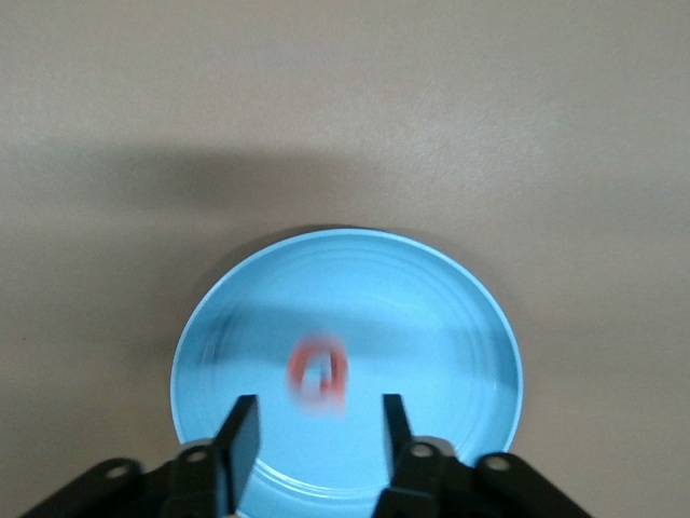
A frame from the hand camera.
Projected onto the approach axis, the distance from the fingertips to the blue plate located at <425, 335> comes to 8.3cm.
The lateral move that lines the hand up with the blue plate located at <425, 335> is 5.8cm right.
